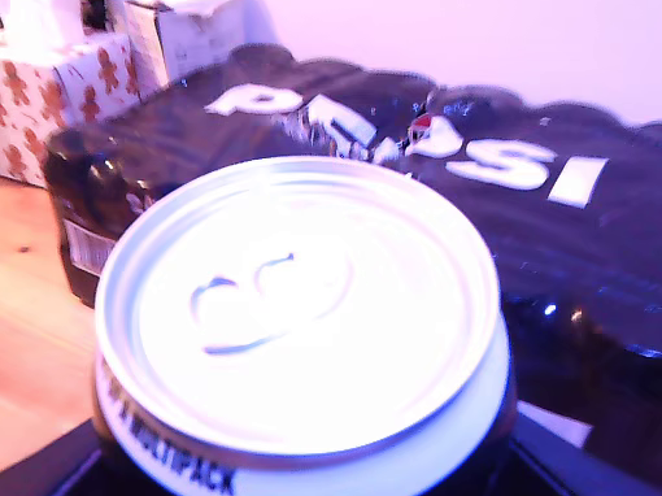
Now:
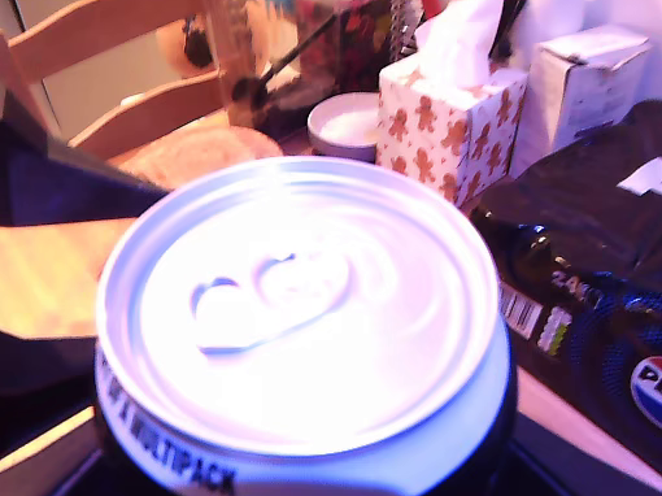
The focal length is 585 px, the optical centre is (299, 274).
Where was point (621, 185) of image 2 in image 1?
[207, 108]
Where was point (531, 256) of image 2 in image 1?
[107, 187]
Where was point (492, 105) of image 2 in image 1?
[88, 66]
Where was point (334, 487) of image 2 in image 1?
moved
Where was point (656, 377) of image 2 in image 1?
hidden
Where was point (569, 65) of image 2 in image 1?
[154, 12]
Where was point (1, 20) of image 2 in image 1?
out of view
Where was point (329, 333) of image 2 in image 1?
moved
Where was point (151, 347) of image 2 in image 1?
moved
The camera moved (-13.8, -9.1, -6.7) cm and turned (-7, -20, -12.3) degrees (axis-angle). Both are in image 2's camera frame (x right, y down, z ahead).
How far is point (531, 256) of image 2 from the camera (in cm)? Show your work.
Match in image 1: (107, 187)
Lens distortion: small
Corrected for the turn = (107, 187) rotated by (7, 20, 12.3) degrees = (344, 101)
Parallax in x = 344 - 531 = -187 px
Pixels from centre = 344 - 299 = 45 px
Depth = (focal length * move right - pixels from centre * move ahead) / parallax = (585 * (-13.8) - 45 * (-6.7)) / (-187) = (-8073 - (-301.5)) / (-187) = -7771.5 / (-187) = 41.6 cm
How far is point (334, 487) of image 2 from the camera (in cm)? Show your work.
Match in image 1: it moved, so can't triangulate
Depth by eye: about 6.7 cm
